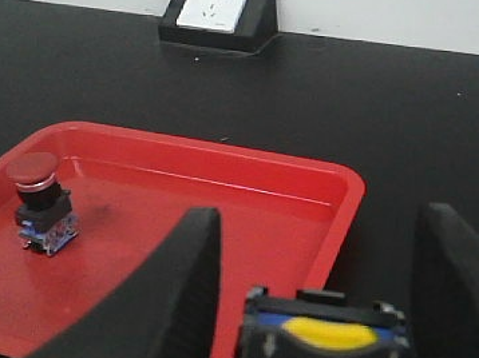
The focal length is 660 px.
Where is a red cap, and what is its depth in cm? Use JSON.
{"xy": [34, 167], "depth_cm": 51.0}
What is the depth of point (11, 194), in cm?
60.3
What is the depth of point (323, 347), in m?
0.106
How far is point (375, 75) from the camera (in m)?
0.835
